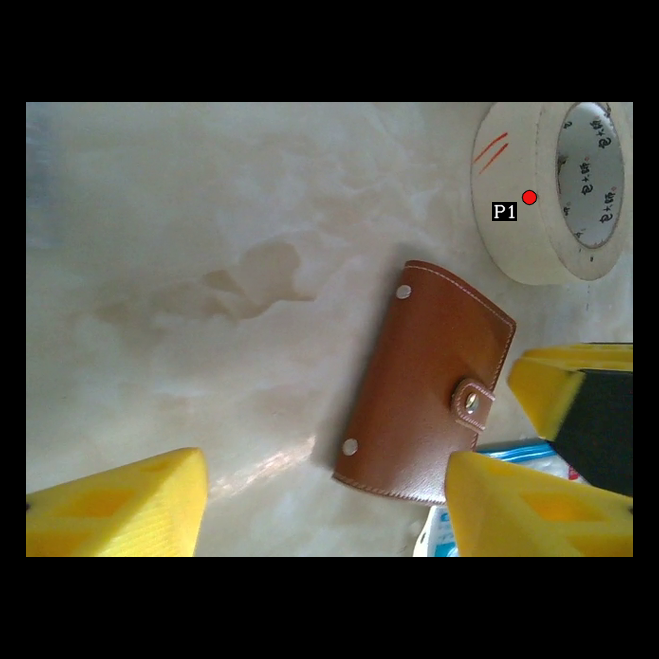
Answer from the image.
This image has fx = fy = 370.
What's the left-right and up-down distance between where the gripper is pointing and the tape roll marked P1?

right: 100 mm / up: 52 mm

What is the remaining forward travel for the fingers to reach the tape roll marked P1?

approx. 125 mm

